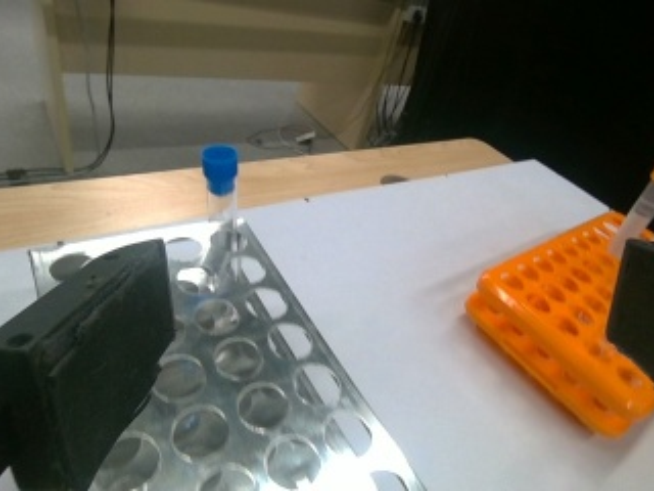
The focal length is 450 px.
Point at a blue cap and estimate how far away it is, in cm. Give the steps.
Position in the image: (217, 154)
Endpoints: (219, 146), (219, 195)
Size in the image = 195 - 146 = 49 px
Physical size ≈ 2.3 cm
Depth = focal length * physical size / size in the image = 450 * 2.3 / 49 = 21.1 cm
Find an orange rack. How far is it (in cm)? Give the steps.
Position in the image: (540, 299)
Endpoints: (537, 248), (625, 430)
Size in the image = sqrt((625 - 537)^2 + (430 - 248)^2) = 202 px
Physical size ≈ 13.9 cm
Depth = focal length * physical size / size in the image = 450 * 13.9 / 202 = 31.0 cm
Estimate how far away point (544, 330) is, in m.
0.282
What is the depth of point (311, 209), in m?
0.406
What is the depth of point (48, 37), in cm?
119.4
